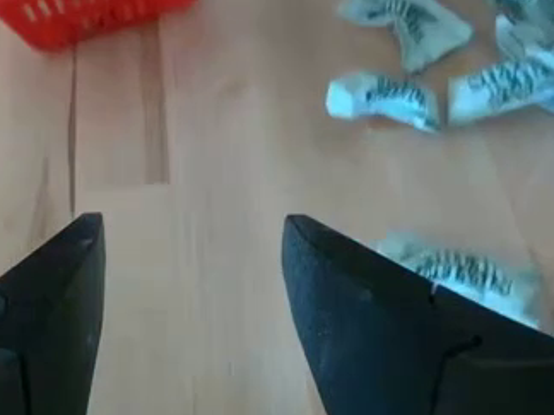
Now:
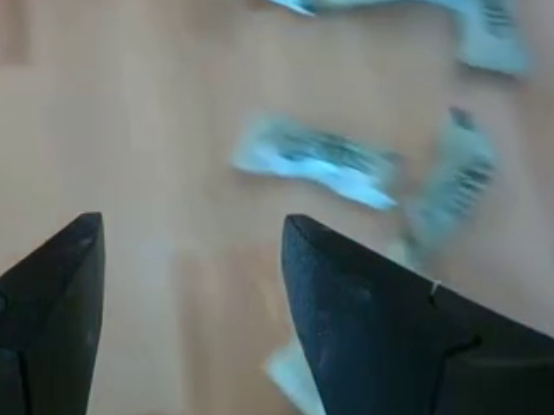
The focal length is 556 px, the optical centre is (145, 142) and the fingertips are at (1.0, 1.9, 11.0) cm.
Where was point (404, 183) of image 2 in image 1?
[548, 305]
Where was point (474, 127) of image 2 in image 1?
out of view
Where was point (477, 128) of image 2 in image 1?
out of view
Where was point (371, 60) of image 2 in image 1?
[504, 176]
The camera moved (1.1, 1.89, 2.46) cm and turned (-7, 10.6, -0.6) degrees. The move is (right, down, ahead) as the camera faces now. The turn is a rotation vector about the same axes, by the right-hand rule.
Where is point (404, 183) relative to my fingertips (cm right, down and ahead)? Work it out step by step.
Same point in image 1: (548, 305)
Lens distortion: small
Without the rotation = (548, 305) rotated by (7, -10.6, 0.6) degrees = (399, 224)
Shift in y = 224 - 183 = 41 px
Pixels from centre = 224 - 142 = 82 px
Depth = (focal length * move down - pixels from centre * move ahead) / shift = (556 * 1.89 - 82 * 2.46) / 41 = (1050.84 - 201.72) / 41 = 849.12 / 41 = 20.7 cm
Right of the camera = (x - centre x) * depth / focal length = (404 - 145) * 20.7 / 556 = 9.6 cm
Down from the camera = (y - centre y) * depth / focal length = (183 - 142) * 20.7 / 556 = 1.5 cm
From the fingertips = (right, down, depth) - fingertips = (9.6, 1.5, 20.7) - (1.0, 1.9, 11.0) = (8.6, -0.4, 9.7) cm
Between the fingers? no
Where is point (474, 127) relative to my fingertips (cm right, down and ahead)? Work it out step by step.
Same point in image 1: out of view, so can't triangulate
Depth by eye: about 18.6 cm
Right of the camera = (x - centre x) * depth / focal length = (474 - 145) * 18.6 / 556 = 11.0 cm
Down from the camera = (y - centre y) * depth / focal length = (127 - 142) * 18.6 / 556 = -0.5 cm
From the fingertips = (right, down, depth) - fingertips = (11.0, -0.5, 18.6) - (1.0, 1.9, 11.0) = (10.0, -2.4, 7.6) cm
Between the fingers? no
